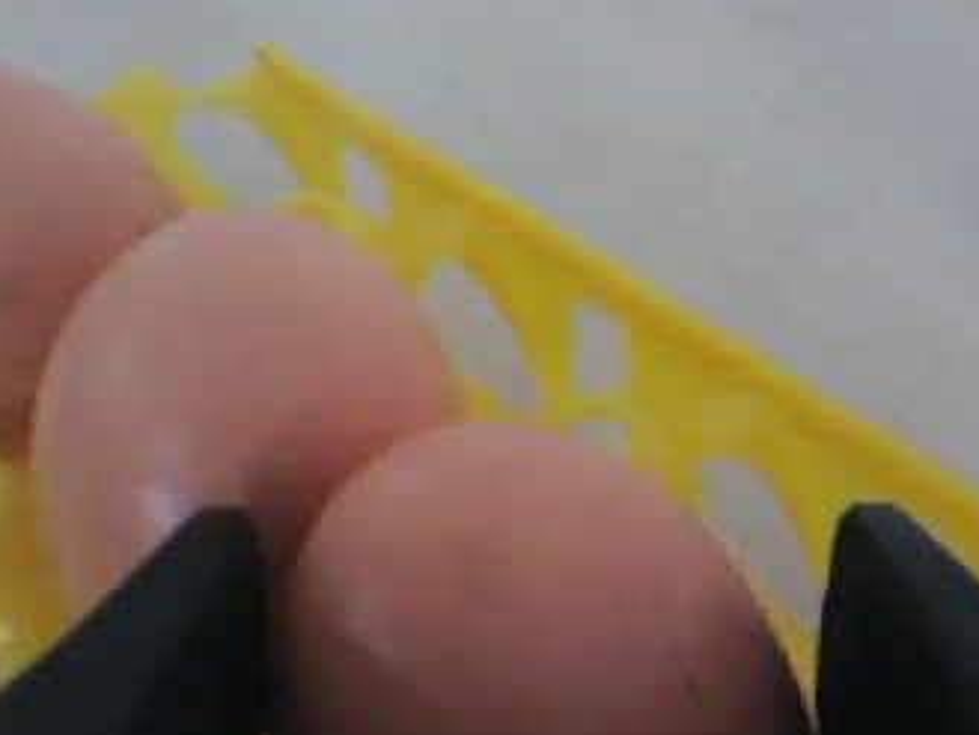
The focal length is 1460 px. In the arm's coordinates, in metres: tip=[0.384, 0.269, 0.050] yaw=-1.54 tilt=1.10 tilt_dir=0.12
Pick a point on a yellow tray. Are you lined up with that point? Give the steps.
Yellow tray: at (700, 412)
Where the gripper would land if lowered straight down: (548, 609)
Gap right in the image ~ 0.012 m
Gap up in the image ~ 0.058 m
Image right, in the arm's axes = (cos(yaw), sin(yaw)) = (cos(-1.54), sin(-1.54)) = (0.031, -1.000)
Image up, in the arm's axes = (-sin(yaw), cos(yaw)) = (1.000, 0.031)
Move = gap right * image right + gap up * image up = 0.012 * (0.031, -1.000) + 0.058 * (1.000, 0.031) = (0.058, -0.010) m
New position = tip + move = (0.384, 0.269) + (0.058, -0.010) = (0.442, 0.259) m
Length of the move = sqrt(0.058**2 + (-0.010)**2) = 0.059 m
Lined up (within 0.02 m)? 0.059 >= 0.02, so no
